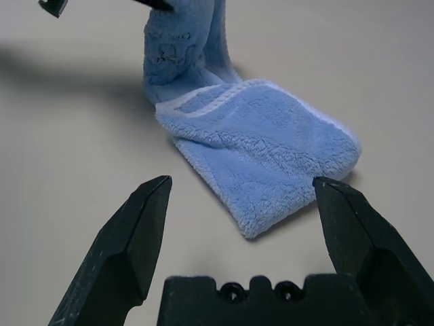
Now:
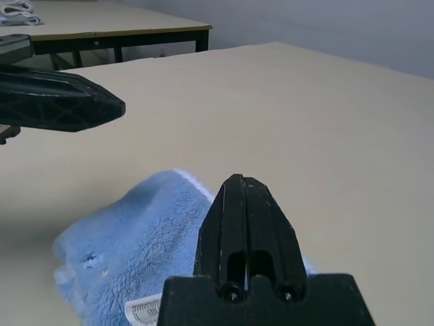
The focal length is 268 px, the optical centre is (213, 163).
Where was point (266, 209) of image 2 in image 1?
on the gripper
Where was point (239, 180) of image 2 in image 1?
on the gripper
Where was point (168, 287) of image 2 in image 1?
on the gripper
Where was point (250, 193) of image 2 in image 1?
on the gripper
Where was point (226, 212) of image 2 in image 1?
on the gripper
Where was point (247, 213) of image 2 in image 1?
on the gripper
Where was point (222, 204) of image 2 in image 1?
on the gripper
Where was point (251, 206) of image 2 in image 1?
on the gripper
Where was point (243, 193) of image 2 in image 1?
on the gripper
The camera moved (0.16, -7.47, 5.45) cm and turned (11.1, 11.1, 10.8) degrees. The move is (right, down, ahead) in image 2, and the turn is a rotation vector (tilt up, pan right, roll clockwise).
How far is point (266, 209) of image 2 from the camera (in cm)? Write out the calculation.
Same point in image 1: it moves with the camera, so can't triangulate
Depth ≈ 9.2 cm
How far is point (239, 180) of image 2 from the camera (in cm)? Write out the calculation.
Same point in image 1: it moves with the camera, so can't triangulate
Depth ≈ 10.9 cm
